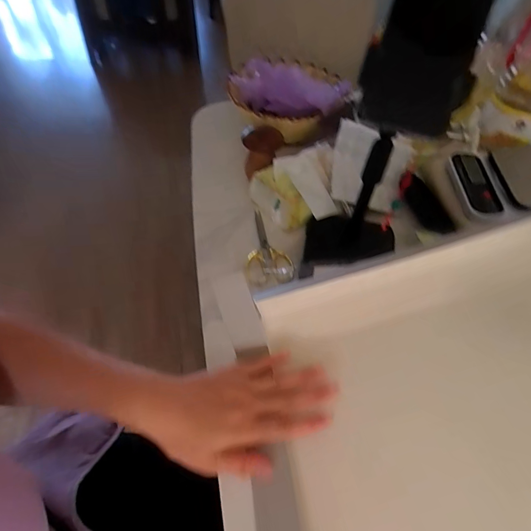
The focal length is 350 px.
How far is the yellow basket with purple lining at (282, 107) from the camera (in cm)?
61.3
